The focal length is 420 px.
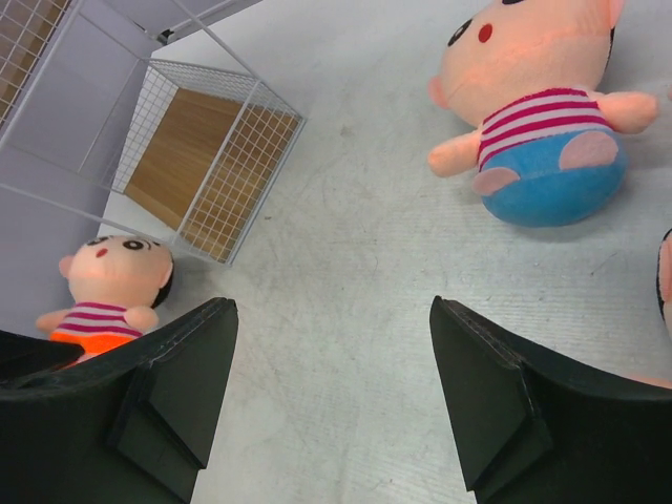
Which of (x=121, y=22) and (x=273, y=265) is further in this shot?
(x=121, y=22)

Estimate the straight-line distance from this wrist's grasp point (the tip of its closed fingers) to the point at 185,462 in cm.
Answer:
6.8

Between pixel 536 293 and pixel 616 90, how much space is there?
0.535 feet

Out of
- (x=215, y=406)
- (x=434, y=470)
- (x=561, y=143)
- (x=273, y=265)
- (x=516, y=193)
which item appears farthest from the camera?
(x=273, y=265)

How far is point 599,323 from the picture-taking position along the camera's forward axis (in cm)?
26.8

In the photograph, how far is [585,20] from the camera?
248 millimetres

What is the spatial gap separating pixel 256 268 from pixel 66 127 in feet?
1.555

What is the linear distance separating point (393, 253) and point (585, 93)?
18.4 cm

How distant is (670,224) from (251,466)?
0.388 meters

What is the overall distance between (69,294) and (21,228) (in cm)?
12.6

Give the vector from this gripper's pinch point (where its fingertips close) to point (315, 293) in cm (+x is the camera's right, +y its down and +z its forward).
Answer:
(-1.5, 2.3, 25.4)

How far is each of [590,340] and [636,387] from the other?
0.232m

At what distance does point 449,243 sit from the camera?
0.342 meters

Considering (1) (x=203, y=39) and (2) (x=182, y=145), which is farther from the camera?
(1) (x=203, y=39)

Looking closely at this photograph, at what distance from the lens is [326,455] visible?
34.9 centimetres

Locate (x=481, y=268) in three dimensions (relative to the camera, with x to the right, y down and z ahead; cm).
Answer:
(11.5, 1.4, 32.1)

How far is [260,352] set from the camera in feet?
1.378

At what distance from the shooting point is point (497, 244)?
0.320 meters

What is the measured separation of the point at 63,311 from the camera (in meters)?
0.433

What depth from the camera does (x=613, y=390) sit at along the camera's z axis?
6.6 centimetres

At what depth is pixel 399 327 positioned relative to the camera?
0.345 metres

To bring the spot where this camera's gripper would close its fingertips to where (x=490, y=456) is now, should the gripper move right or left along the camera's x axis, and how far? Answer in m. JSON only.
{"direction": "right", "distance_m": 0.039}

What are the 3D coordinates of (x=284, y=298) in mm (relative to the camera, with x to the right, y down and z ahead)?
(-51, 49, 423)

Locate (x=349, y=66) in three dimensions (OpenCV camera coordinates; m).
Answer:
(0.017, -0.209, 0.469)

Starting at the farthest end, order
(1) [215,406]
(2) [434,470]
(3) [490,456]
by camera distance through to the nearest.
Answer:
(2) [434,470] > (1) [215,406] > (3) [490,456]

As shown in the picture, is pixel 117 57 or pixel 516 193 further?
pixel 117 57

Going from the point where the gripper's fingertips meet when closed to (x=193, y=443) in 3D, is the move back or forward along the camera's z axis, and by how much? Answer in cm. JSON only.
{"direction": "back", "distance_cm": 4.3}
